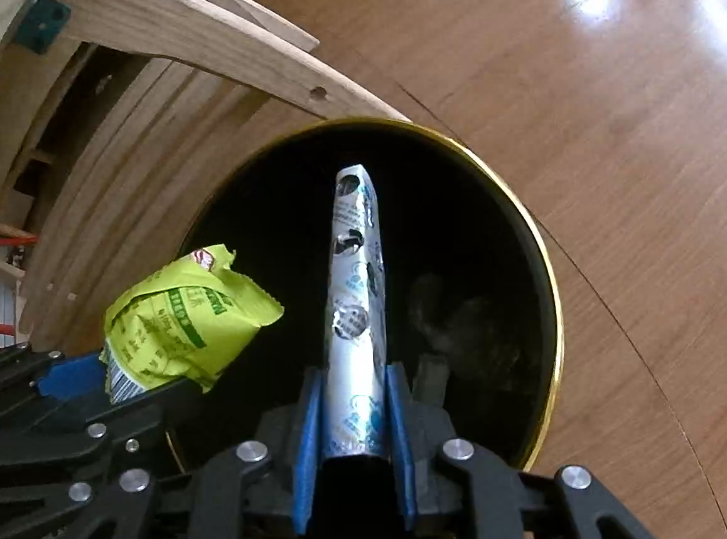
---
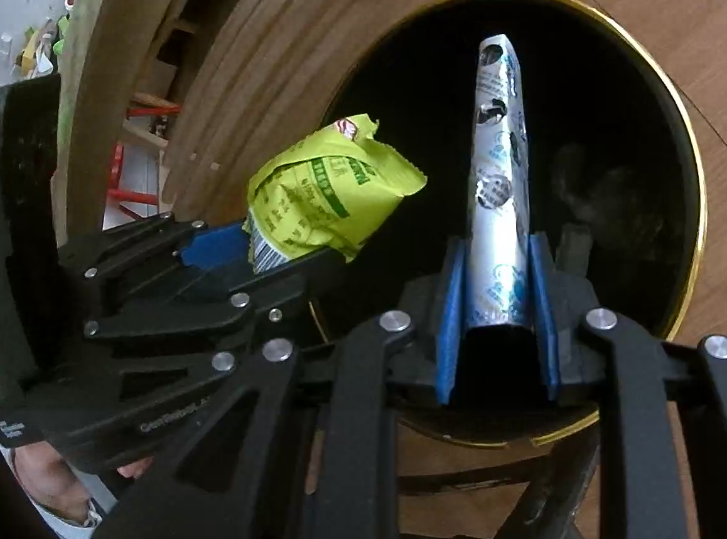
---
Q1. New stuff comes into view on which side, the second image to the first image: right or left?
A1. Right.

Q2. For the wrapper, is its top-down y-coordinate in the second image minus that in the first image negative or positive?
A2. Negative.

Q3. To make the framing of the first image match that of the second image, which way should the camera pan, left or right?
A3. Left.

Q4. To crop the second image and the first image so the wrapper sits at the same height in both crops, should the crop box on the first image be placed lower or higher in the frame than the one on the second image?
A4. Lower.

